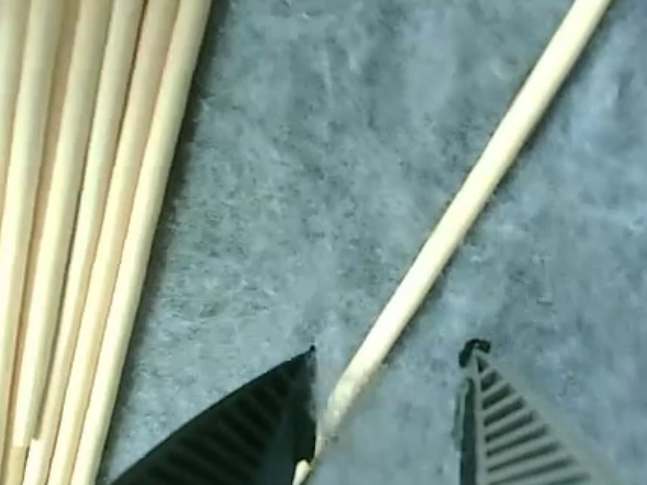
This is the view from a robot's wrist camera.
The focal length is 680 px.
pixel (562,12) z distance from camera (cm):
12
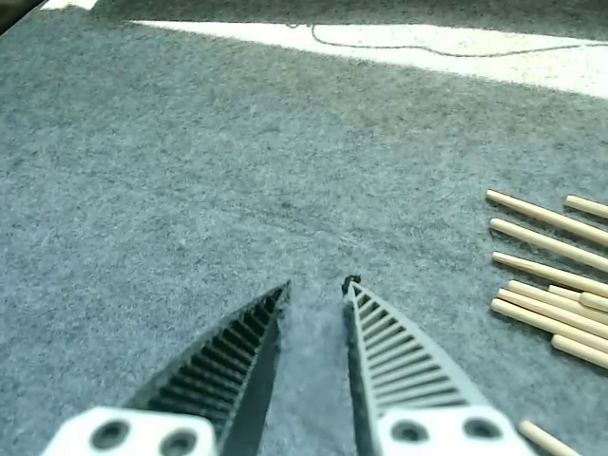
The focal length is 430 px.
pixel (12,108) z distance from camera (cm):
34
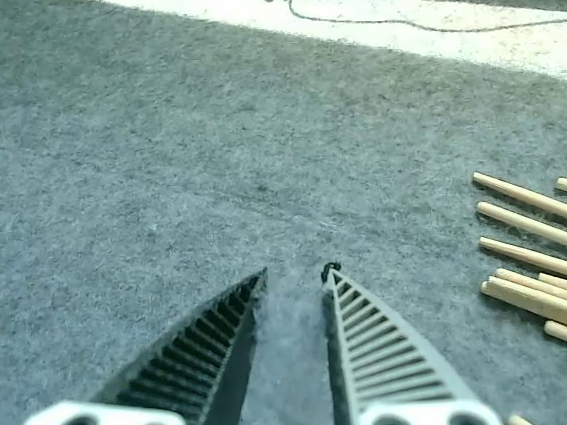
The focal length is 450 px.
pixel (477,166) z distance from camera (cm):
23
